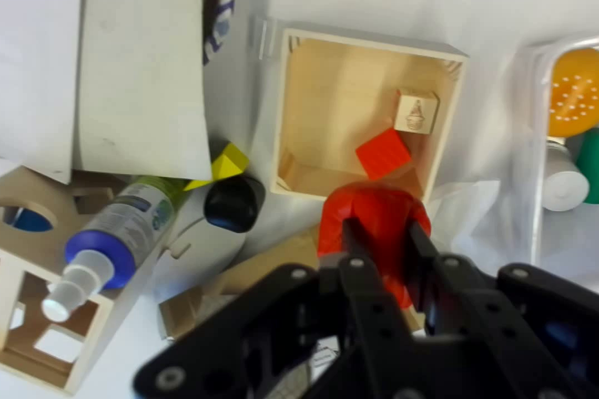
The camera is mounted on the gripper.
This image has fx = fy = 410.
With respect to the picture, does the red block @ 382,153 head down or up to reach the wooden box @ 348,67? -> Up
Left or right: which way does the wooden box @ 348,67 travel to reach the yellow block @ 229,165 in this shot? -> Left
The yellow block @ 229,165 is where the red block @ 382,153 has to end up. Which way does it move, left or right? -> Left
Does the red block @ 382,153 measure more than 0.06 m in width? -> No
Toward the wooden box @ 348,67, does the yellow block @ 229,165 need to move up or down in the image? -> Up
